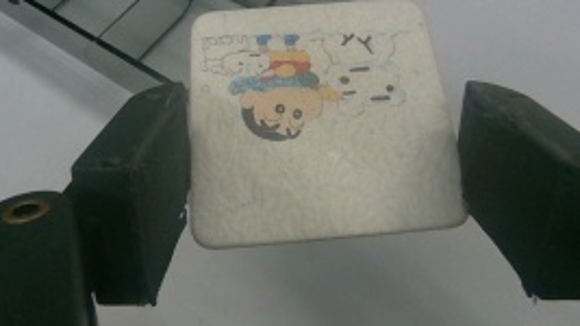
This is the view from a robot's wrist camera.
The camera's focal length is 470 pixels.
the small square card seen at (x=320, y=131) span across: 0.052 metres.
